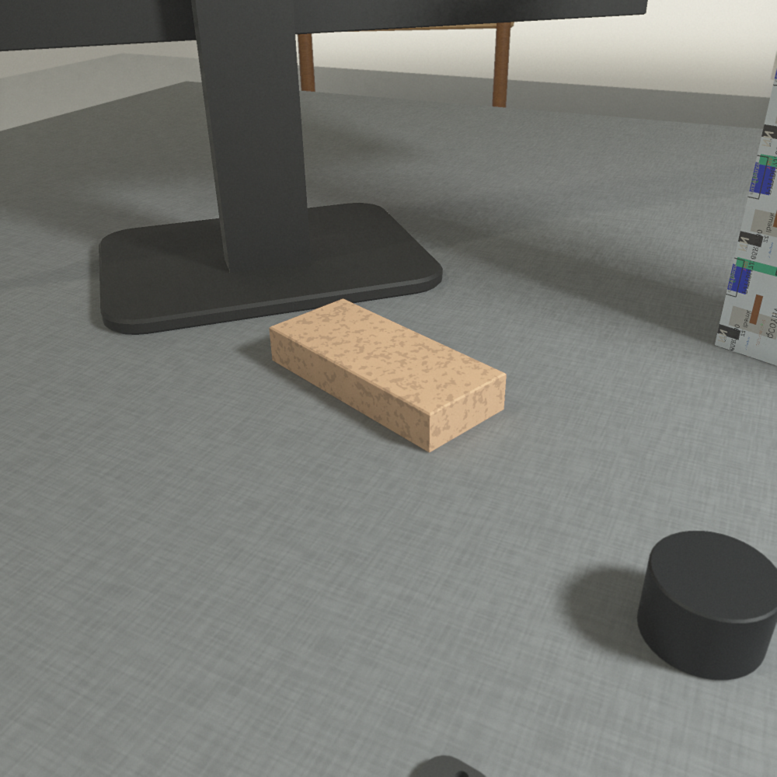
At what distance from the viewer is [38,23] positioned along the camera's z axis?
44.3 cm

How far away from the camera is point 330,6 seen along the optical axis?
485 millimetres

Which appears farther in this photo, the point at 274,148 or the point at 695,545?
the point at 274,148

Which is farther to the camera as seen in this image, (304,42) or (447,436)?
(304,42)

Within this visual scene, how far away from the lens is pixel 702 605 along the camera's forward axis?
9.60 inches

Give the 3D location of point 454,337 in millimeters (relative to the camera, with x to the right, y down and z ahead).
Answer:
(39, -30, 459)

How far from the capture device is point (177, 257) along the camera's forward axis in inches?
21.50

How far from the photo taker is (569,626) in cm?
27.3

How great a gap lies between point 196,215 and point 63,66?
5.481 m

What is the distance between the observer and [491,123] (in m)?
0.918

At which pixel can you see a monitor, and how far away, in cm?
(258, 157), 49.0 cm

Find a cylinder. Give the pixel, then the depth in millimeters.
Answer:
(709, 604), 244 millimeters

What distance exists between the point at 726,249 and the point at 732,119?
142.41 inches

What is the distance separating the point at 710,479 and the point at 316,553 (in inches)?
6.81

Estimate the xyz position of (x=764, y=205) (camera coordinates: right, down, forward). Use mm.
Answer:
(189, -92, 397)

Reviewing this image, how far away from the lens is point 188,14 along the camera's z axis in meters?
0.463

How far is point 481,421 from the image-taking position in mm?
381

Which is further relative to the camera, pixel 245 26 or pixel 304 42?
pixel 304 42

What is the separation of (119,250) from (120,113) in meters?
0.523
